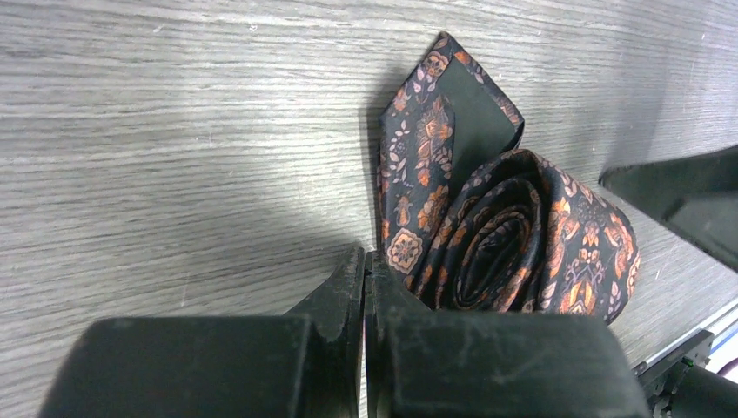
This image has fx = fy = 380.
**Is distance camera to pixel (690, 199) smaller than 8 centimeters?**
no

**Is distance camera to pixel (436, 49) smaller than 20 centimeters?**
yes

**Is distance camera to pixel (315, 148) smaller than 8.3 centimeters?**
no

**Is distance camera to pixel (88, 118) smaller than 7 centimeters?**
no

